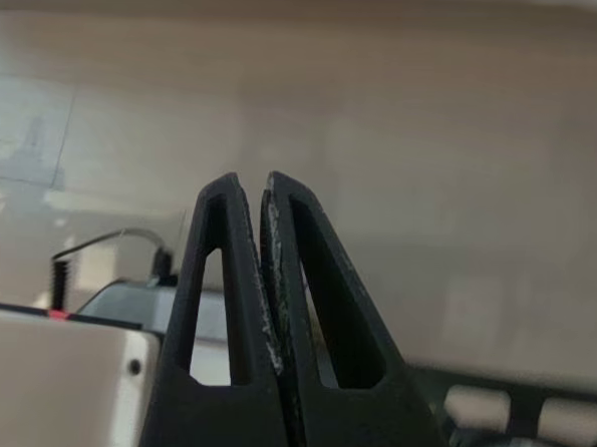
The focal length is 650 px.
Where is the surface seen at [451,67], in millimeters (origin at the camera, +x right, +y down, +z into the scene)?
(220, -232, 1007)

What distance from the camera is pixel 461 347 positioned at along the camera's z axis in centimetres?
92.7

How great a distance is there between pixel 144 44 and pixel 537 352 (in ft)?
2.632

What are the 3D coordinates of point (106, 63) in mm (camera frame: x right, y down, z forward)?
(-354, -294, 1165)

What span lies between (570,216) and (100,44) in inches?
32.68

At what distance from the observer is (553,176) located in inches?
37.13

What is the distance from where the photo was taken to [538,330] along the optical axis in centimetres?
91.2

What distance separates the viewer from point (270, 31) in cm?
109.3

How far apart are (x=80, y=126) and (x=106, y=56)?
13.8 centimetres

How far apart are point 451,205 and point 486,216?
4.9 cm

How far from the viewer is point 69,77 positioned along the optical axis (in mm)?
1180

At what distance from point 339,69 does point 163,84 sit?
1.019 ft

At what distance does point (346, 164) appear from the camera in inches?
40.21

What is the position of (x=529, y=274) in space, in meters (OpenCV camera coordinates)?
(0.304, 0.068, 0.927)

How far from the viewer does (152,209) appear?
3.599ft

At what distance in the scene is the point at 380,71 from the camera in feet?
3.392

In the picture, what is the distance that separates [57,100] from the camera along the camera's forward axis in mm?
1182

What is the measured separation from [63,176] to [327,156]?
19.13 inches
